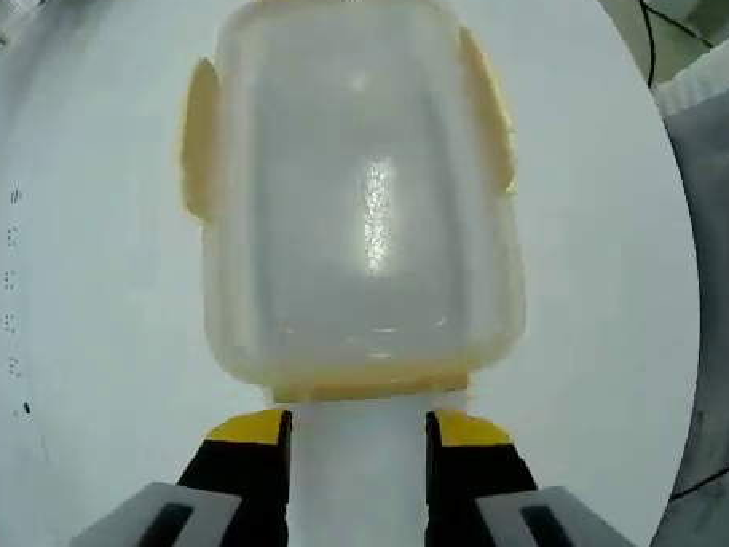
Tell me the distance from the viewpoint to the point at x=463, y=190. about 18cm
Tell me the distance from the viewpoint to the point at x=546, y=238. about 17cm
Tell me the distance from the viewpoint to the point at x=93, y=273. about 18cm
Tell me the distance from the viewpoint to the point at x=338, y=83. about 18cm
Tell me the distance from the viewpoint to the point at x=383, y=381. about 17cm
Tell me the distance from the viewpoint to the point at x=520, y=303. about 17cm
